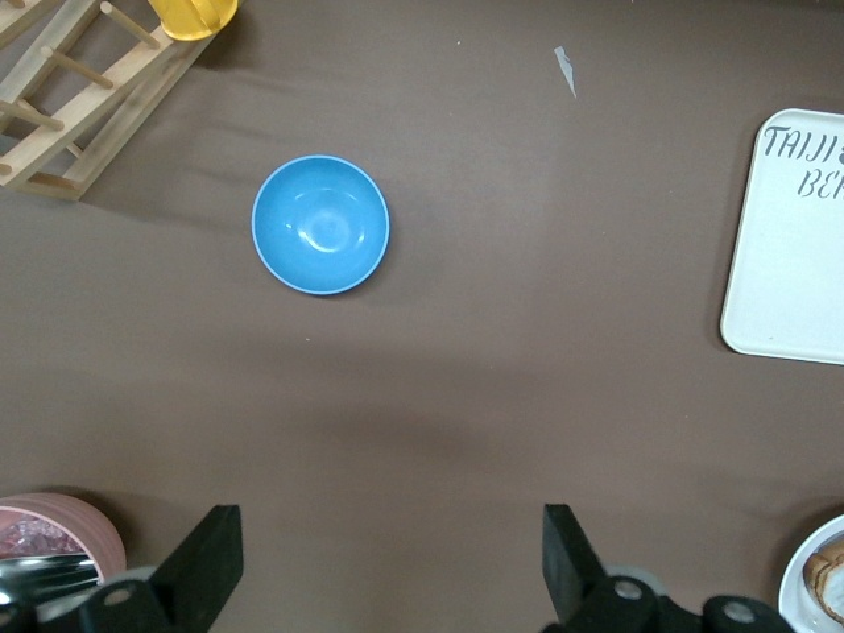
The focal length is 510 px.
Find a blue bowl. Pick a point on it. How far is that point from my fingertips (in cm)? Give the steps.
Where the fingertips would meet: pixel (394, 515), depth ~ 16.4 cm
Blue bowl: pixel (319, 224), depth ~ 53.8 cm
Forward = object depth - fingertip depth = 53.8 - 16.4 = 37.4 cm
Right of the fingertips ~ -10.2 cm
Down from the fingertips ~ -16.5 cm
Total distance = sqrt(forward**2 + right**2 + down**2) = sqrt(37.4**2 + (-10.2)**2 + (-16.5)**2) = 42.1 cm
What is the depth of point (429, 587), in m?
0.610
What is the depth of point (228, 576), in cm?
14.2
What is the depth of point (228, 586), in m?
0.143
